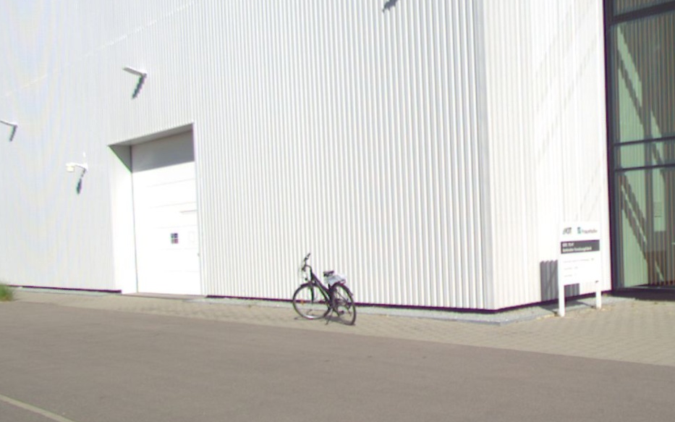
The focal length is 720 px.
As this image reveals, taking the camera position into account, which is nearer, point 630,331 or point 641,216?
point 630,331

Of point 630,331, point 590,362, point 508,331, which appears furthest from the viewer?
point 508,331

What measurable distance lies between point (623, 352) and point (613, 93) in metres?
7.92

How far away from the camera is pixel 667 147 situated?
15.7 metres

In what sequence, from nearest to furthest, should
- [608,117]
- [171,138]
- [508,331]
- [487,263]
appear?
[508,331], [487,263], [608,117], [171,138]

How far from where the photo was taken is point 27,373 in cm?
963

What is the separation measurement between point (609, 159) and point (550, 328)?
5.15 metres

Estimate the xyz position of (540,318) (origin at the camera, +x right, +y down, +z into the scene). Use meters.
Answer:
(3.28, 1.68, 11.28)

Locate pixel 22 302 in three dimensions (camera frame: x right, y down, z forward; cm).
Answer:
(-912, 265, 2231)

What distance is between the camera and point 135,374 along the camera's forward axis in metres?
9.02

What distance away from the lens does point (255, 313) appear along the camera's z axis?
1476 centimetres

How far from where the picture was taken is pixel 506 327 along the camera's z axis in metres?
10.6

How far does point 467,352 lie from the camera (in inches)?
338

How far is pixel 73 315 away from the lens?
1738 cm

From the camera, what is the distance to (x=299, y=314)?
41.3 feet

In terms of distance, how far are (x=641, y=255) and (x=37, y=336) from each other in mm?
12004

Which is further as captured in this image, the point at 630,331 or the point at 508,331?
the point at 508,331

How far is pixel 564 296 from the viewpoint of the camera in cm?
1276

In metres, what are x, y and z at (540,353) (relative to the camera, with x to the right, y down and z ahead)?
(2.37, 1.61, 8.13)

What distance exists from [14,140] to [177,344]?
20525mm

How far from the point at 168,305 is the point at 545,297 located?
9.74 metres

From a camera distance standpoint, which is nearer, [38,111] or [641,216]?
[641,216]

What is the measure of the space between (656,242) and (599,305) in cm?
212
